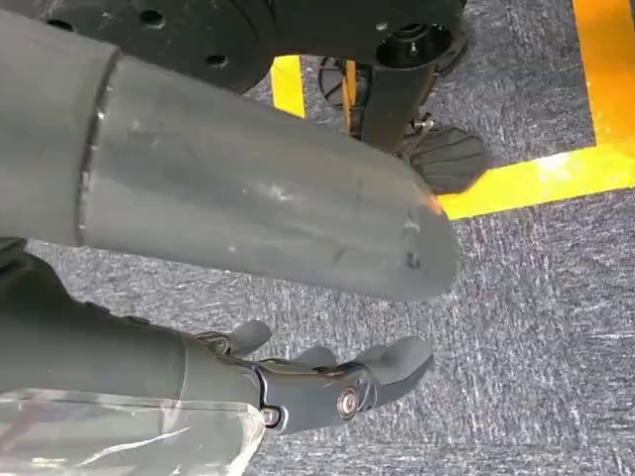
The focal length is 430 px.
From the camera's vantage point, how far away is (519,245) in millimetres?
593

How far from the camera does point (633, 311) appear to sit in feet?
1.726

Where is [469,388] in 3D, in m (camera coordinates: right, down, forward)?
(0.214, 0.212, 0.601)

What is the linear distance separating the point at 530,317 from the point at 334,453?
0.366m

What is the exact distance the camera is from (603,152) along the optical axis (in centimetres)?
55.9

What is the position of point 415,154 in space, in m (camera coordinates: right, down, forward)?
(0.148, -0.127, 0.649)

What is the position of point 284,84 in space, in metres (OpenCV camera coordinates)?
(-0.062, -0.285, 0.798)

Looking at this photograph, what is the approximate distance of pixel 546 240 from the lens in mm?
578

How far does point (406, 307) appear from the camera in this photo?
2.142 ft

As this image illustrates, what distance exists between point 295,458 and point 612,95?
2.349ft

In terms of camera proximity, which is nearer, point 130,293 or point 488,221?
point 488,221

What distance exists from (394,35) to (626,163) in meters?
0.435

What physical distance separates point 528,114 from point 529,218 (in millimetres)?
149

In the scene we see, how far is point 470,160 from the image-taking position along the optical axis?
62.5 centimetres

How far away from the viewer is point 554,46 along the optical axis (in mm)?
600

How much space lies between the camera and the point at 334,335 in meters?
0.701

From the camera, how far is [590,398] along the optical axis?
536 millimetres

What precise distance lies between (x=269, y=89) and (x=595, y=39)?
521mm

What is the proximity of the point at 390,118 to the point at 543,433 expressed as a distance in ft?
1.508

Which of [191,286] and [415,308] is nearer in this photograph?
[415,308]
